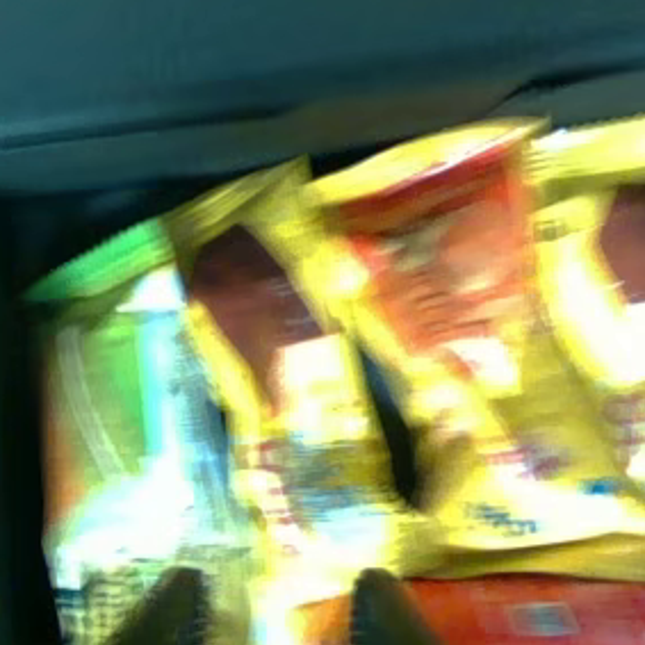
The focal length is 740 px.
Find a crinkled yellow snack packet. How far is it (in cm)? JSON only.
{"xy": [427, 208], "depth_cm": 16.7}
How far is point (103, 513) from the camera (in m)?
0.163
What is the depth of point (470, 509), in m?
0.172
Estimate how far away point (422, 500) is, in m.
0.180
